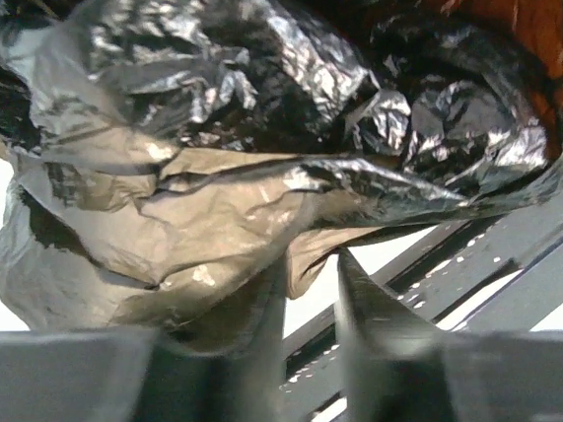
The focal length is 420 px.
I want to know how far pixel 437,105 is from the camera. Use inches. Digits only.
3.8
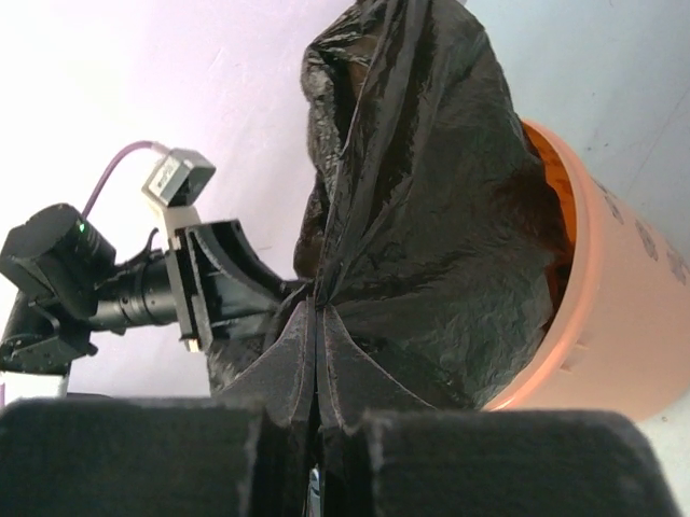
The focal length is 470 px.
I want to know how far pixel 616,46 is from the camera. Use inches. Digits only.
21.8
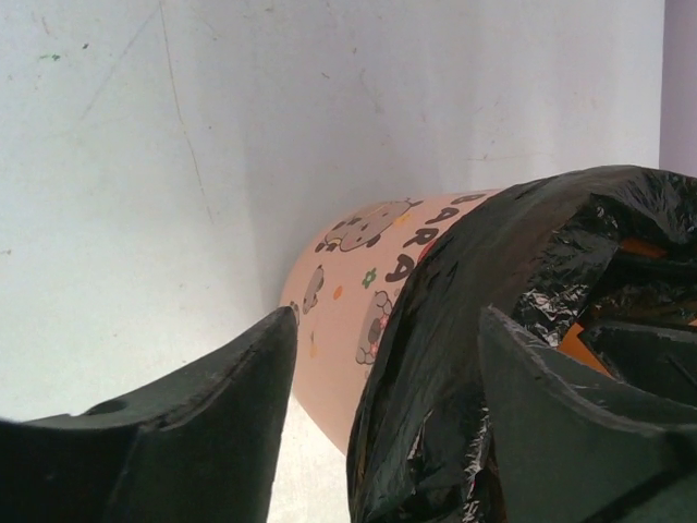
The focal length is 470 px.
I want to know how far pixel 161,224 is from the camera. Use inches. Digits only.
13.4
